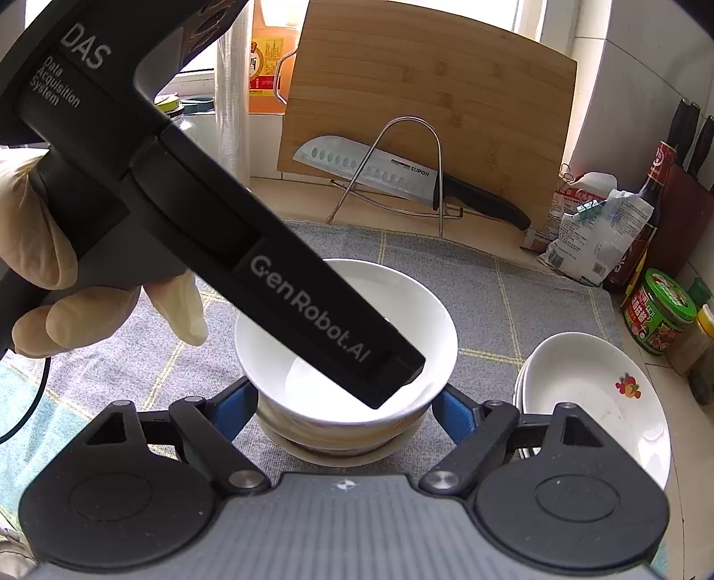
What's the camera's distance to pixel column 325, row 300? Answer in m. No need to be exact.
It's about 0.07 m away.

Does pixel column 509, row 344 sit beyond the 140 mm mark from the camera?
Yes.

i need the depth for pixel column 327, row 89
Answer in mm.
339 mm, roughly.

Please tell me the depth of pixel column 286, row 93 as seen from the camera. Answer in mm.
It's 413 mm away.

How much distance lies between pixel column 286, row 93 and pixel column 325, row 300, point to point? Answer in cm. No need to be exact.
Somewhere around 47 cm.

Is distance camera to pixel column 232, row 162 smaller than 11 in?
No.

